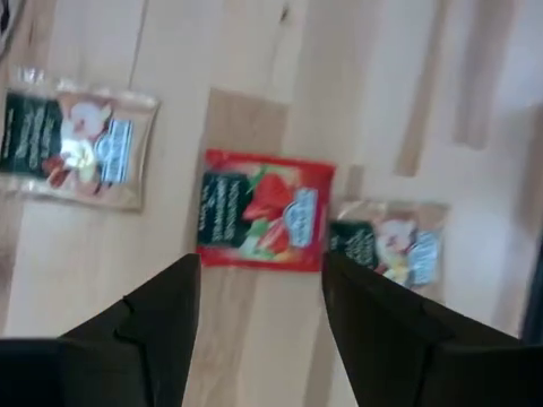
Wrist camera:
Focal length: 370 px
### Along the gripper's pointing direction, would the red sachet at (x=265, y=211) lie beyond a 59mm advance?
yes

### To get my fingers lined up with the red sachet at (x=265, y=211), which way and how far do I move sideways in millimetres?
right: 9

